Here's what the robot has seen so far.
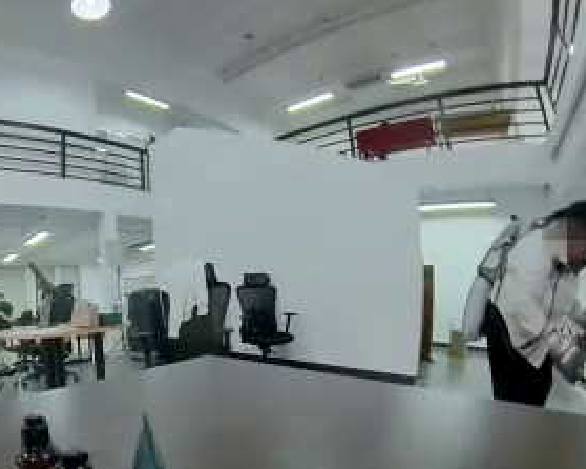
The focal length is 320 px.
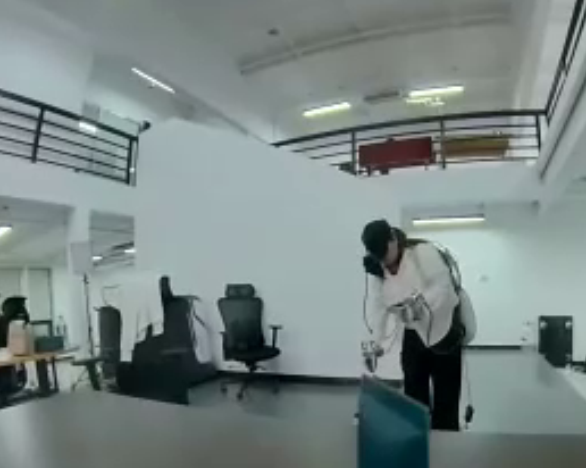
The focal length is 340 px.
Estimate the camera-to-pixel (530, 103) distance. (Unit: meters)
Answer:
5.51 meters
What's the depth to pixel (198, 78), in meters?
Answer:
6.91 meters
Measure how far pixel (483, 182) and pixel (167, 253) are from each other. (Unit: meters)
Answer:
4.26 meters
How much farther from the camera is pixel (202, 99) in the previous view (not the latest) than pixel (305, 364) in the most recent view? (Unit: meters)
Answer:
3.48 meters
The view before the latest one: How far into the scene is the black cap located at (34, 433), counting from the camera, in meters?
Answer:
0.11 meters
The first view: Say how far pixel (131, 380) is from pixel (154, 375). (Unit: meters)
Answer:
0.05 meters
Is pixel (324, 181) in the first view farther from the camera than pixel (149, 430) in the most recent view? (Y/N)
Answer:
Y
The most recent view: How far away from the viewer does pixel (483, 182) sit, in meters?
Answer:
4.31 meters
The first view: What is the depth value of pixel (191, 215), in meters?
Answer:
4.50 meters
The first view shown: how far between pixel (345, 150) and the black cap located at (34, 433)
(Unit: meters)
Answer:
5.94 meters
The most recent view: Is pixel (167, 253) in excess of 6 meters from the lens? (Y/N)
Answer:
N
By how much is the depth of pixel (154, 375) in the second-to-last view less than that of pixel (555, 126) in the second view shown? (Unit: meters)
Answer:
2.28 meters
